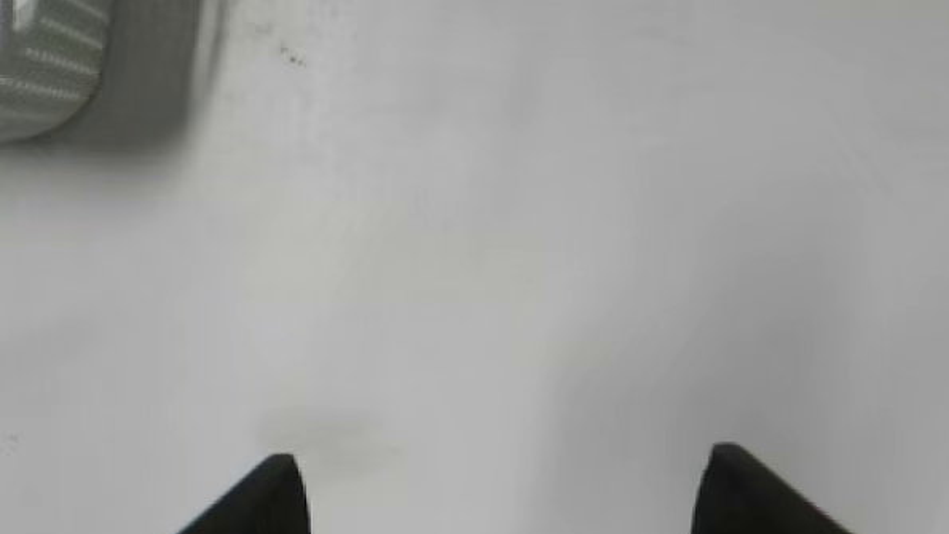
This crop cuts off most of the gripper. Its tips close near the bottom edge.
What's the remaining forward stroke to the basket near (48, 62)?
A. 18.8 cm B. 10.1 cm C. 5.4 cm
A
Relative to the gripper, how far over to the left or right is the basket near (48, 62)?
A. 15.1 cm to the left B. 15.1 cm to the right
A
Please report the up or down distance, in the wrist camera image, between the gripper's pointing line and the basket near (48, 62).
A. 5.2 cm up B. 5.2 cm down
A
